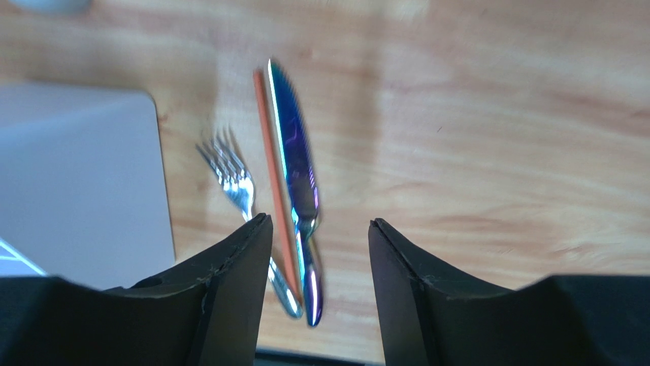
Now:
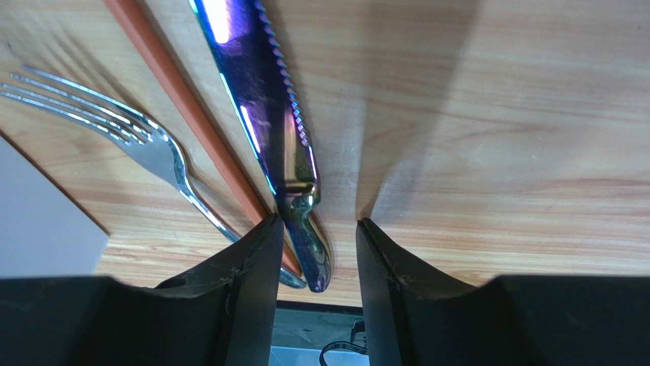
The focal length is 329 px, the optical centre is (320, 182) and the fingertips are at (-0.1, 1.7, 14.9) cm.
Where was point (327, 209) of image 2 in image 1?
[324, 238]
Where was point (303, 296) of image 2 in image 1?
[296, 342]
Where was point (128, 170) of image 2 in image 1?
[217, 203]
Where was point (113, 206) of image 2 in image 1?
[193, 232]
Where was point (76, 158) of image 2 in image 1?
[192, 193]
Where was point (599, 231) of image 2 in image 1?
[481, 259]
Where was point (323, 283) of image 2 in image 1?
[317, 314]
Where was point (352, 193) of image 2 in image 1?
[338, 225]
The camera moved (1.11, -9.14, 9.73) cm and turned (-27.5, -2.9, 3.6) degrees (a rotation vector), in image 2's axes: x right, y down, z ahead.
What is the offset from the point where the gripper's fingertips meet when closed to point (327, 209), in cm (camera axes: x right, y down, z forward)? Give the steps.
Match in image 1: (324, 238)
Lens distortion: small
With the camera's turn undone = (324, 238) rotated by (27.5, 2.9, -3.6) degrees = (340, 75)
Disparity in y = 75 − 209 = -134 px
Pixels from centre = 75 − 182 = -107 px
Depth = (focal length × move down − pixels from centre × move ahead) / disparity = (329 × (-9.14) − (-107) × 9.73) / (-134) = (-3007.06 − (-1041.11)) / (-134) = -1965.95 / (-134) = 14.7 cm
Right of the camera = (x − centre x) × depth / focal length = (327 − 320) × 14.7 / 329 = 0.3 cm
Down from the camera = (y − centre y) × depth / focal length = (209 − 182) × 14.7 / 329 = 1.2 cm
From the fingertips = (right, down, depth) − fingertips = (0.3, 1.2, 14.7) − (-0.1, 1.7, 14.9) = (0.4, -0.5, -0.2) cm
Is that point where the fingertips would close? yes
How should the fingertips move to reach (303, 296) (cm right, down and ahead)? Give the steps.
Match in image 1: (296, 342)
Lens distortion: small
With the camera's turn undone = (296, 342) rotated by (27.5, 2.9, -3.6) degrees = (319, 173)
Disparity in y = 173 − 296 = -123 px
Pixels from centre = 173 − 182 = -9 px
Depth = (focal length × move down − pixels from centre × move ahead) / disparity = (329 × (-9.14) − (-9) × 9.73) / (-123) = (-3007.06 − (-87.57)) / (-123) = -2919.49 / (-123) = 23.7 cm
Right of the camera = (x − centre x) × depth / focal length = (303 − 320) × 23.7 / 329 = -1.2 cm
Down from the camera = (y − centre y) × depth / focal length = (296 − 182) × 23.7 / 329 = 8.2 cm
From the fingertips = (right, down, depth) − fingertips = (-1.2, 8.2, 23.7) − (-0.1, 1.7, 14.9) = (-1.1, 6.5, 8.8) cm
Is that point where the fingertips would close? no
